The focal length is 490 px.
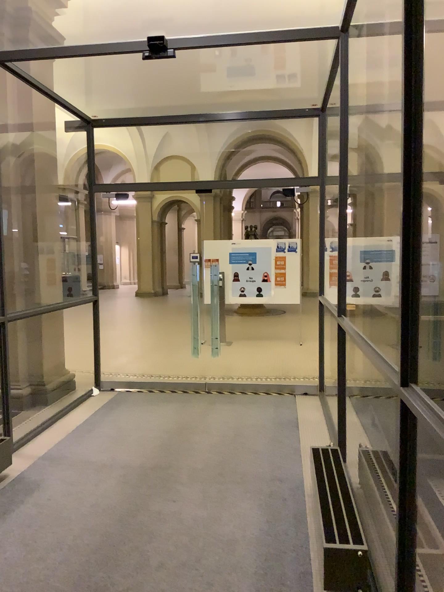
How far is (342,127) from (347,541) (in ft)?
8.85

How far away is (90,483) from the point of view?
3.47m

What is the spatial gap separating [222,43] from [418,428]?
314cm

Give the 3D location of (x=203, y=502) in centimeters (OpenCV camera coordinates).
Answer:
(-11, 138, 319)

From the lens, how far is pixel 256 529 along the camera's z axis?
2857mm

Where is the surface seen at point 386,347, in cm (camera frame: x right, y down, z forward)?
(79, 28, 236)

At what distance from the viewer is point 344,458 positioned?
3152 mm

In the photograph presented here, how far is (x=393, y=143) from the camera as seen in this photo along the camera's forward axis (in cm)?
499

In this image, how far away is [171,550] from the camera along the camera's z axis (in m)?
2.68

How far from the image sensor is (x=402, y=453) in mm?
1771

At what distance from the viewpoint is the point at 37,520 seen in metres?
3.00

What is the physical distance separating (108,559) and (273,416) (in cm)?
250

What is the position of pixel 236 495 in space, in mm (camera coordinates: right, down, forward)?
(99, 1369, 3273)

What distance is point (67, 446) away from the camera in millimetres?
4125

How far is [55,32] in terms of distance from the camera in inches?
140
